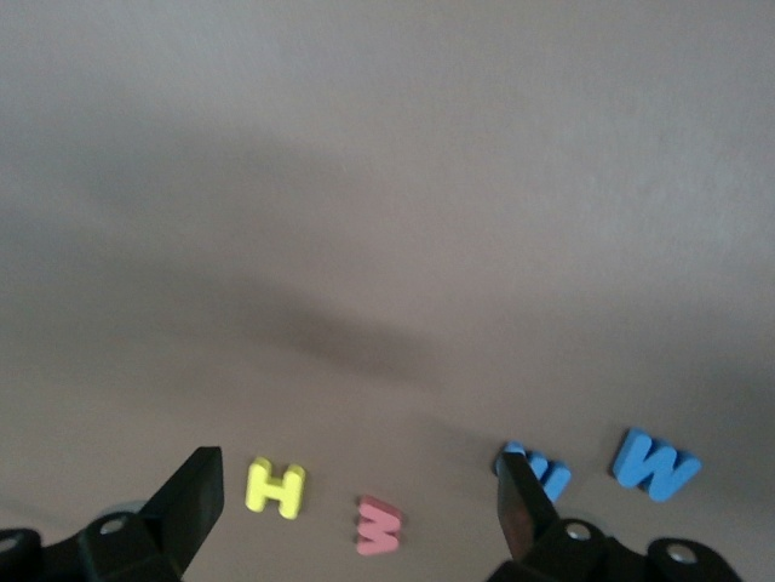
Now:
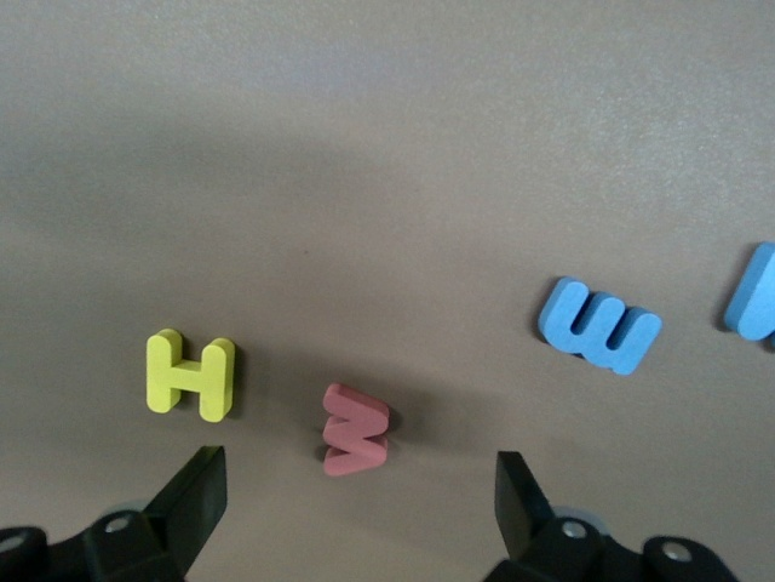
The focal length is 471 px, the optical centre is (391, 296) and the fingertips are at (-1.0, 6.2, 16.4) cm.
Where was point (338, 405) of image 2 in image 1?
[368, 511]
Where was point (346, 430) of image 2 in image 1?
[373, 527]
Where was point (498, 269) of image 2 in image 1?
[467, 435]
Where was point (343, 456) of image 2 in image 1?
[370, 543]
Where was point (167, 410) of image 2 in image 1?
[260, 510]
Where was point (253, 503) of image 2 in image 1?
[309, 570]
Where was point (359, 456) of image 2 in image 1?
[380, 543]
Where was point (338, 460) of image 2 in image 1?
[367, 545]
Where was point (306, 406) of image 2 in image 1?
[348, 511]
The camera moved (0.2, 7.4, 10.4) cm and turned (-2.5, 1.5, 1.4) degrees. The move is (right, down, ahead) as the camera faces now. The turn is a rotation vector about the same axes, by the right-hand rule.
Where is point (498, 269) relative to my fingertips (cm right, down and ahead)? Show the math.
Match in image 1: (467, 435)
Lens distortion: small
Without the rotation = (467, 435) rotated by (2.5, -1.5, -1.4) degrees = (457, 411)
Parallax in y = 411 - 269 = 142 px
Pixels from centre = 411 - 296 = 115 px
Depth = (focal length * move down - pixels from centre * move ahead) / parallax = (471 * 7.4 - 115 * 10.4) / 142 = (3485.4 - 1196) / 142 = 2289.4 / 142 = 16.1 cm
Right of the camera = (x - centre x) * depth / focal length = (498 - 391) * 16.1 / 471 = 3.7 cm
Down from the camera = (y - centre y) * depth / focal length = (269 - 296) * 16.1 / 471 = -0.9 cm
From the fingertips = (right, down, depth) - fingertips = (3.7, -0.9, 16.1) - (-1.0, 6.2, 16.4) = (4.7, -7.1, -0.3) cm
Between the fingers? no
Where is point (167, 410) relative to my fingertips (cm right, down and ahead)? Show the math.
Match in image 1: (260, 510)
Lens distortion: small
Without the rotation = (260, 510) rotated by (2.5, -1.5, -1.4) degrees = (254, 490)
Parallax in x = 254 - 167 = 87 px
Pixels from centre = 254 - 391 = -137 px
Depth = (focal length * move right - pixels from centre * move ahead) / parallax = (471 * 0.2 - (-137) * 10.4) / 87 = (94.2 - (-1424.8)) / 87 = 1519 / 87 = 17.5 cm
Right of the camera = (x - centre x) * depth / focal length = (167 - 391) * 17.5 / 471 = -8.3 cm
Down from the camera = (y - centre y) * depth / focal length = (410 - 296) * 17.5 / 471 = 4.2 cm
From the fingertips = (right, down, depth) - fingertips = (-8.3, 4.2, 17.5) - (-1.0, 6.2, 16.4) = (-7.3, -2.0, 1.1) cm
Between the fingers? no
